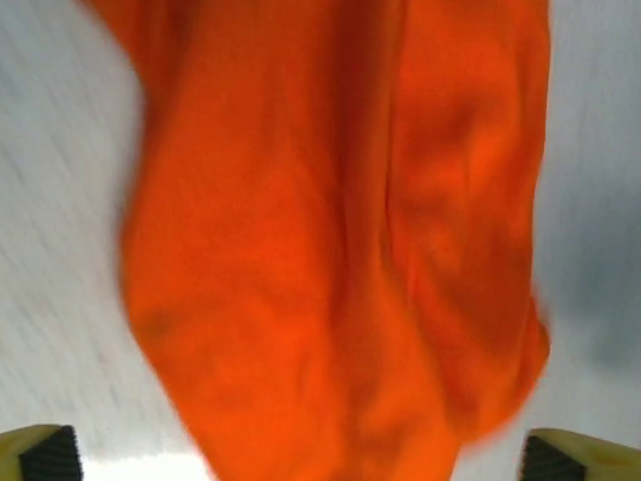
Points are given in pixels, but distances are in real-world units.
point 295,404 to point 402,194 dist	0.110 metres.
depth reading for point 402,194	0.264 metres.
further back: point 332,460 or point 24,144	Point 332,460.
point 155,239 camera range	0.205 metres.
